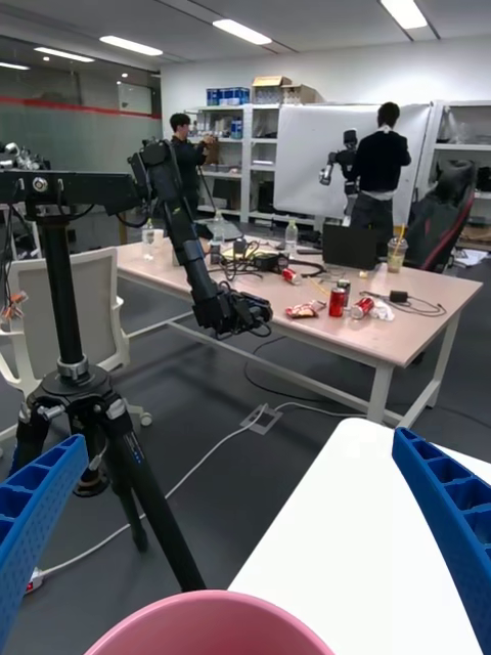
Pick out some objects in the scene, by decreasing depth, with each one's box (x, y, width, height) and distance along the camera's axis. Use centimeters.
1. cardboard box: [253, 76, 39, 28], 647.2 cm
2. cardboard box: [281, 84, 36, 20], 626.0 cm
3. white board: [274, 105, 157, 119], 561.8 cm
4. black gaming chair: [406, 161, 71, 111], 252.4 cm
5. clear plastic bottle: [284, 220, 15, 35], 225.0 cm
6. clear plastic bottle: [142, 218, 12, 43], 214.0 cm
7. black laptop: [322, 223, 58, 47], 205.5 cm
8. plastic drink cup: [387, 237, 21, 36], 199.7 cm
9. red soda can: [281, 268, 20, 17], 184.8 cm
10. black power adapter: [389, 291, 20, 13], 164.7 cm
11. white office chair: [0, 248, 151, 194], 154.7 cm
12. red snack wrapper: [285, 300, 41, 19], 148.4 cm
13. red soda can: [351, 297, 23, 23], 147.6 cm
14. red soda can: [329, 288, 17, 29], 144.0 cm
15. black tripod: [13, 203, 193, 389], 60.3 cm
16. pink bowl: [86, 591, 247, 64], 24.0 cm

